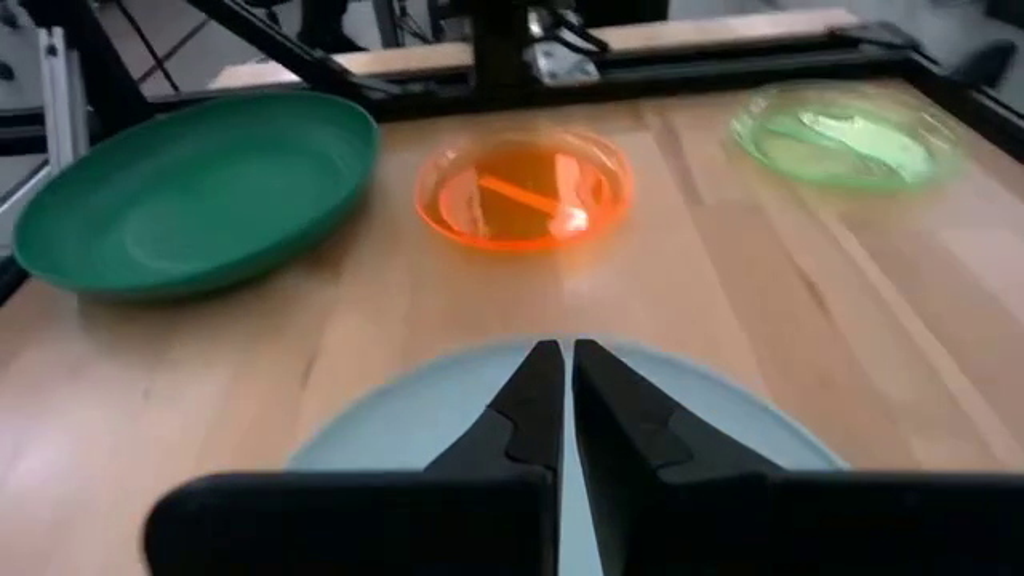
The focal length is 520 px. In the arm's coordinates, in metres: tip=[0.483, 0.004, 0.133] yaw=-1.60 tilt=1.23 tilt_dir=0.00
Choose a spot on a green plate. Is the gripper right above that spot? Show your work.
Green plate: at (221, 186)
Going straight down, the gripper lands: below the picture
Gap right in the picture: about -0.254 m
Gap up in the picture: about 0.296 m
Picture right, in the arm's axes = (cos(yaw), sin(yaw)) = (cos(-1.60), sin(-1.60)) = (-0.029, -1.000)
Picture up, in the arm's axes = (-sin(yaw), cos(yaw)) = (1.000, -0.029)
Move = gap right * picture right + gap up * picture up = -0.254 * (-0.029, -1.000) + 0.296 * (1.000, -0.029) = (0.303, 0.245) m
Target = tip + move = (0.483, 0.004) + (0.303, 0.245) = (0.786, 0.249) m
Length of the move = sqrt(0.303^2 + 0.245^2) = 0.390 m
Lined up (within 0.02 m)? 0.390 >= 0.02, so no
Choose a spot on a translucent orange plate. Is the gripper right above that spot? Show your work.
Translucent orange plate: at (524, 191)
Going straight down, the gripper lands: below the picture
Gap right in the picture: about -0.013 m
Gap up in the picture: about 0.261 m
Picture right, in the arm's axes = (cos(yaw), sin(yaw)) = (cos(-1.60), sin(-1.60)) = (-0.029, -1.000)
Picture up, in the arm's axes = (-sin(yaw), cos(yaw)) = (1.000, -0.029)
Move = gap right * picture right + gap up * picture up = -0.013 * (-0.029, -1.000) + 0.261 * (1.000, -0.029) = (0.261, 0.005) m
Target = tip + move = (0.483, 0.004) + (0.261, 0.005) = (0.744, 0.009) m
Length of the move = sqrt(0.261^2 + 0.005^2) = 0.261 m
Lined up (within 0.02 m)? 0.261 >= 0.02, so no
